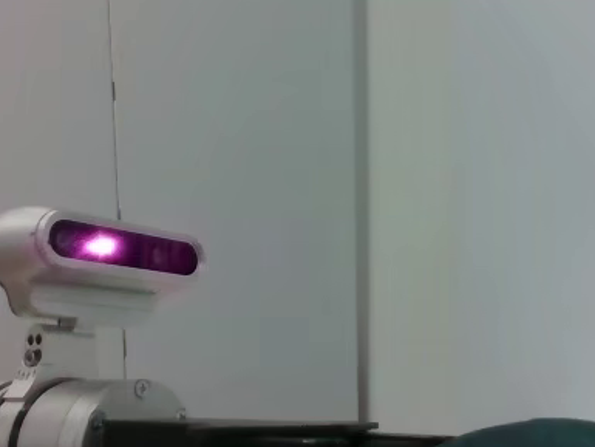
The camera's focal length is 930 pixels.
Q: I'd like to know how much farther the point at (302,330) is than the point at (543,50) from where the camera is. Use centimetres.
A: 60 centimetres
Q: What distance is there between the point at (543,50) and the point at (10,133), in centimetres?
A: 82 centimetres
Q: how about the point at (57,113), is it farther than 70 centimetres from the camera
Return a boolean.
A: True
Q: Could you work out the distance between the point at (302,330) and the point at (339,393), in centimetres?
A: 12 centimetres
Q: Could you estimate how far the point at (116,40) is from the camera, in centimetres?
A: 138 centimetres
